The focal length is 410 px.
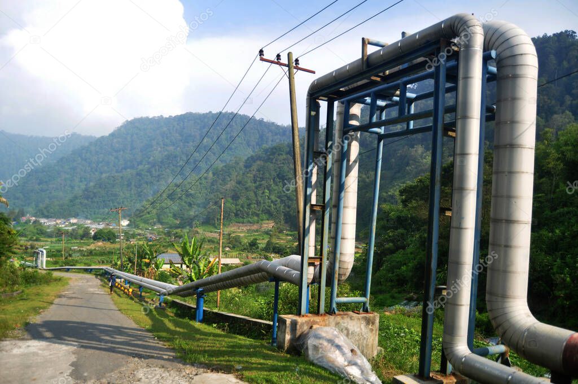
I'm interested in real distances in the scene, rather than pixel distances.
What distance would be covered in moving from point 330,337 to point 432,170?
4.09m

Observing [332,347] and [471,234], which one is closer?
[471,234]

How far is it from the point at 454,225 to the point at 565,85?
273 ft

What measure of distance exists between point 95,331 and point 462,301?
10641mm

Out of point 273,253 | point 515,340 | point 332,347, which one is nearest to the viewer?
point 515,340

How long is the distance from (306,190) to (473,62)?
459cm

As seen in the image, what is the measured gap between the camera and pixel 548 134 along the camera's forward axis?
31938 millimetres

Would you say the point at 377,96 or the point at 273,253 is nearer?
the point at 377,96

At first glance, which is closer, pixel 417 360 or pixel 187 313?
pixel 417 360

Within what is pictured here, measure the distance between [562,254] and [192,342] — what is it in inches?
774

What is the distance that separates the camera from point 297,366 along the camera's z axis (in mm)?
7578

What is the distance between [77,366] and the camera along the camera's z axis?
818 cm

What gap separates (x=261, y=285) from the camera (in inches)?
1324

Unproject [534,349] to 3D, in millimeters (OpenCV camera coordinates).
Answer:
(2895, 1851, 4793)

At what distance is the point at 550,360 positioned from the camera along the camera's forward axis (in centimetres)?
458

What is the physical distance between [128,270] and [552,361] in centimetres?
4285

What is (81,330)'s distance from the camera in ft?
39.3

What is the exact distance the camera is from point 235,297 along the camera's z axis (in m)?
23.0

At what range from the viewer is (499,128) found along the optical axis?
217 inches

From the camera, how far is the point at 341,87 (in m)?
8.65

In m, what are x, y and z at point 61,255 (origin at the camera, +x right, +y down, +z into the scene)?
(-39.91, 11.16, 71.50)

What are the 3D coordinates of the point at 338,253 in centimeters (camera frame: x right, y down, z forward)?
(112, 139, 923)

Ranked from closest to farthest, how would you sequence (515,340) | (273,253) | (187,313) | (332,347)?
(515,340)
(332,347)
(187,313)
(273,253)
